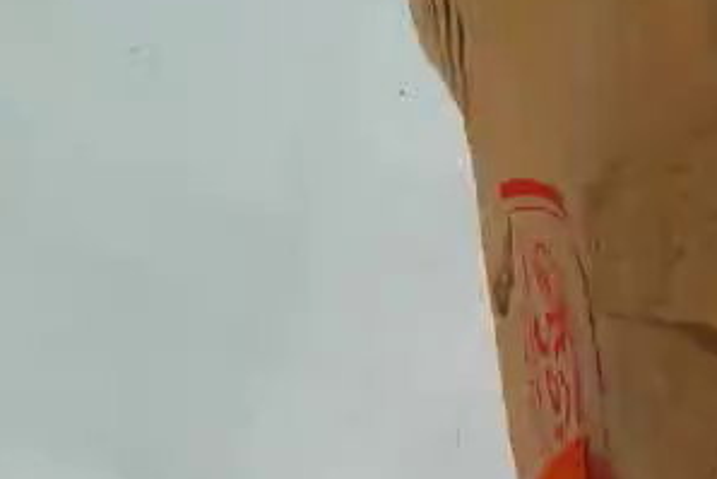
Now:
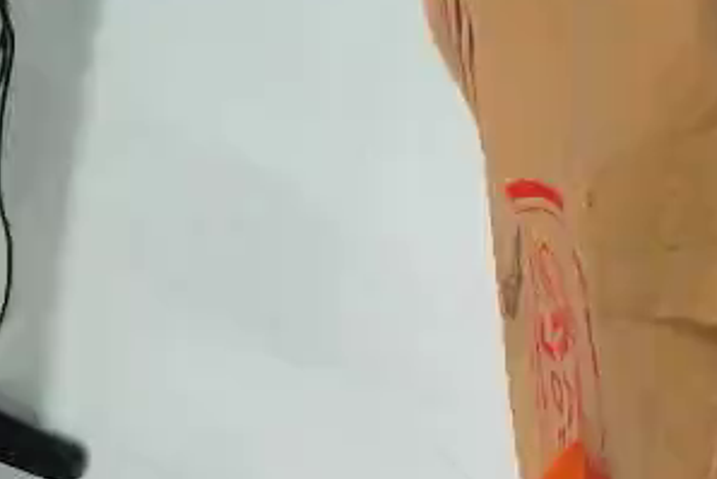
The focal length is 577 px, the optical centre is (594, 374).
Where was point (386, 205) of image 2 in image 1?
[328, 318]
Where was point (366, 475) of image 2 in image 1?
out of view
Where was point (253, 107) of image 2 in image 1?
[137, 179]
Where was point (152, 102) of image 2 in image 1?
out of view
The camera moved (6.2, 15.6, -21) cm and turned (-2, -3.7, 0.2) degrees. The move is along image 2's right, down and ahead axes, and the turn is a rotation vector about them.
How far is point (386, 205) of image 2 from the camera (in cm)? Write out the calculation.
Match in image 1: (328, 318)
Lens distortion: small
Corrected for the turn = (328, 318) rotated by (2, 3.7, -0.2) degrees = (371, 300)
Parallax in y = 300 - 205 = 95 px
Pixels from centre = 300 - 374 = -74 px
Depth = (focal length * move down - pixels from centre * move ahead) / parallax = (577 * 15.6 - (-74) * (-21)) / 95 = (9001.2 - 1554) / 95 = 7447.2 / 95 = 78.4 cm
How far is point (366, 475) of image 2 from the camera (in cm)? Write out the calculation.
Match in image 1: out of view, so can't triangulate
Depth: about 91.6 cm
